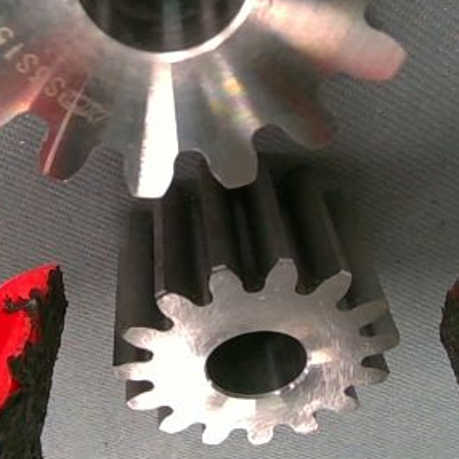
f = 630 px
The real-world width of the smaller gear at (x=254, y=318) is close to 1.5 in.
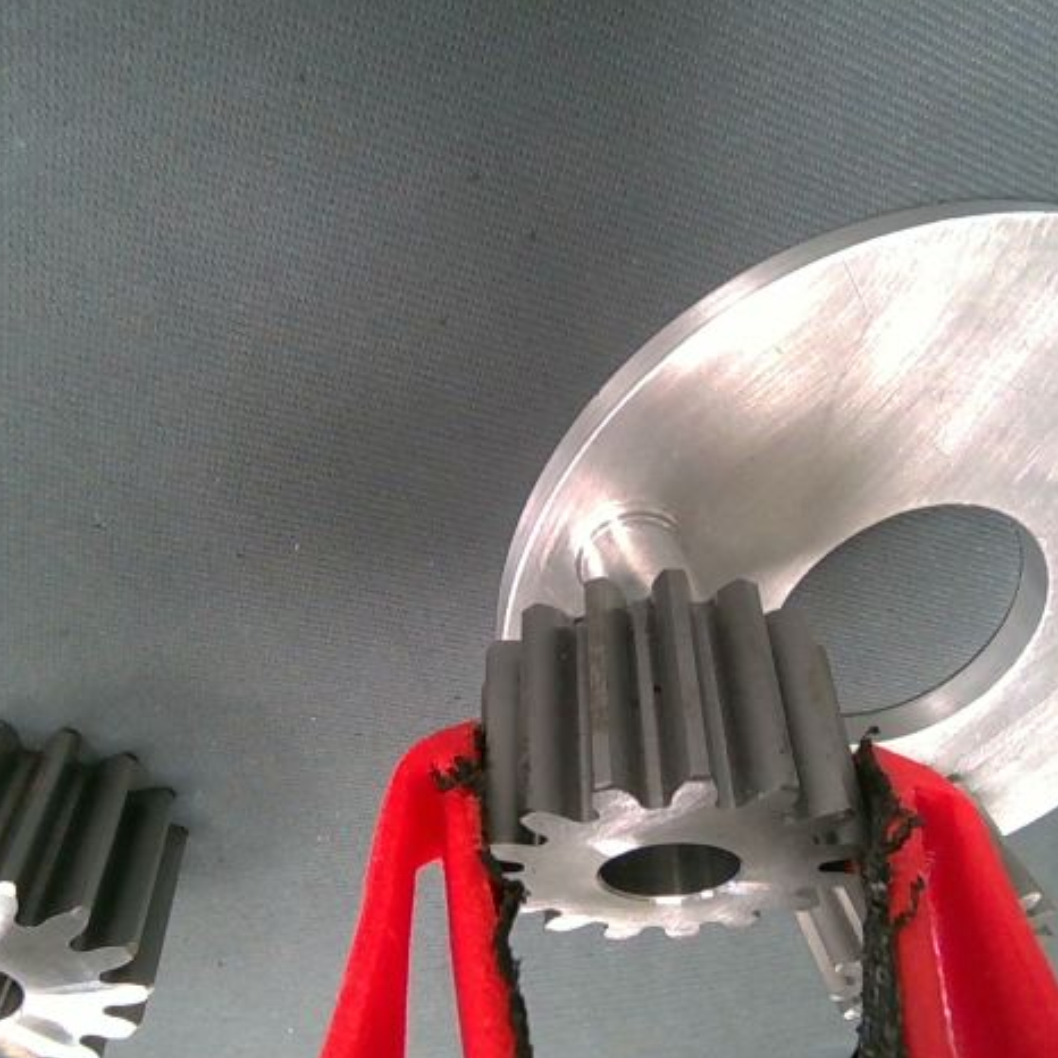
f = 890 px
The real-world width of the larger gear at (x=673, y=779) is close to 1.4 in.
